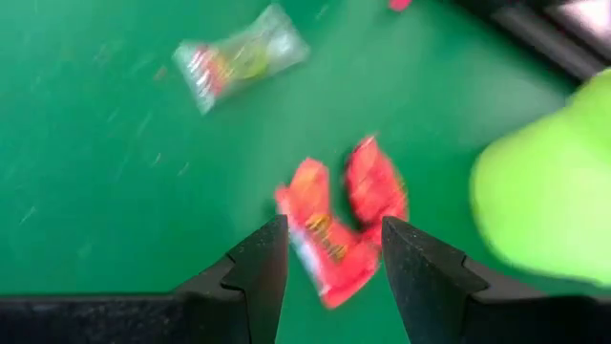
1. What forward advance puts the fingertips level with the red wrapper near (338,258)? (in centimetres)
Looks like 4.6 centimetres.
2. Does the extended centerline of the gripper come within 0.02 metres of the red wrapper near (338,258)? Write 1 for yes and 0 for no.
0
